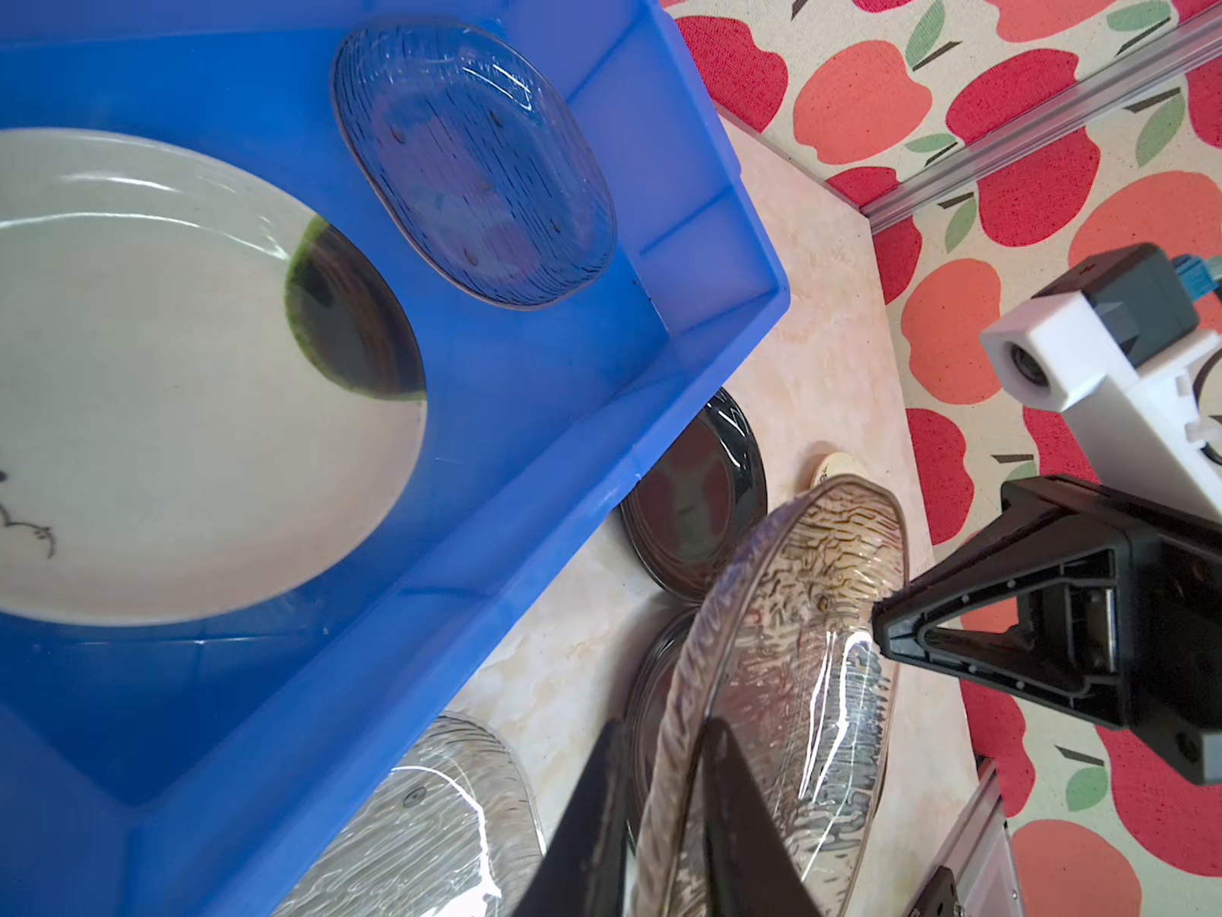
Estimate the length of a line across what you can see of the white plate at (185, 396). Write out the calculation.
Actual size ≈ 15.2 cm
Opposite edges: (184, 150), (184, 619)
Size in pixels = 619 - 150 = 469 px
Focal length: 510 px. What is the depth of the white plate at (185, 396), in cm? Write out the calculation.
Distance = focal length × actual size / size in pixels = 510 × 15.2 / 469 = 16.5 cm
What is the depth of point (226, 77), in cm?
21.2
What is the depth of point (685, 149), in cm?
30.2
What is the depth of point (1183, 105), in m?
0.554
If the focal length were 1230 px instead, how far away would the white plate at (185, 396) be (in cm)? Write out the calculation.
Distance = focal length × actual size / size in pixels = 1230 × 15.2 / 469 = 39.9 cm
